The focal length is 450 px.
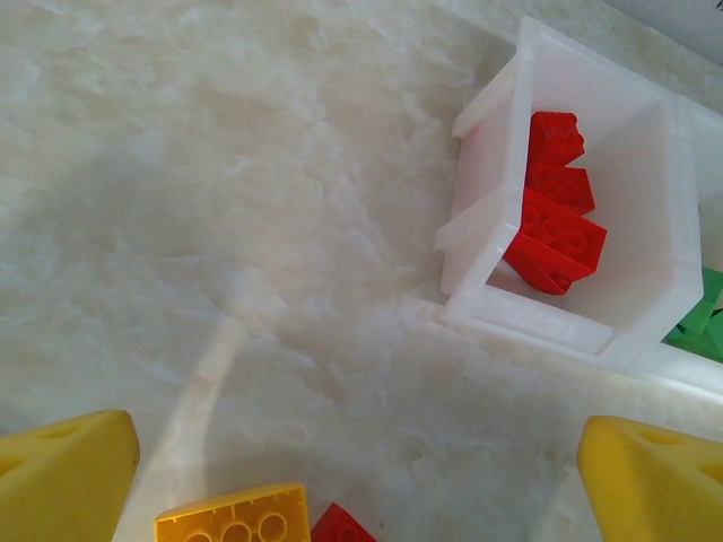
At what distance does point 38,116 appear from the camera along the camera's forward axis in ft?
0.759

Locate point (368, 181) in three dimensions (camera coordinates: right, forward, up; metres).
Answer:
(0.010, 0.287, 0.060)

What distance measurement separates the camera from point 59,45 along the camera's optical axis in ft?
0.804

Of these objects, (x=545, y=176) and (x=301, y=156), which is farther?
(x=545, y=176)

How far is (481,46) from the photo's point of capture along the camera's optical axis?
0.356 metres

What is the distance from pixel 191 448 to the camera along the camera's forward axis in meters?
0.214

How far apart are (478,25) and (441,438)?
32.2cm

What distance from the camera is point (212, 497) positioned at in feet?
0.692

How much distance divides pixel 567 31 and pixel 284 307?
368mm

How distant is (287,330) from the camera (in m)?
0.245

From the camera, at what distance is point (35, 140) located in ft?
0.747

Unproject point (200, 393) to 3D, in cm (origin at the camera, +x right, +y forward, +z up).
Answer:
(-7.7, 22.2, -5.9)

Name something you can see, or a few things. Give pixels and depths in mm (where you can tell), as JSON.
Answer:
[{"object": "yellow brick", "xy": [231, 517], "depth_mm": 195}, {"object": "red brick", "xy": [342, 527]}]

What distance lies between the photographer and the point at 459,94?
33.4 centimetres

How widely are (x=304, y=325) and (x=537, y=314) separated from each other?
0.429ft

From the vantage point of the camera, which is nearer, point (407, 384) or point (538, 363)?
point (407, 384)

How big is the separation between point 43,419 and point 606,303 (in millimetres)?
314
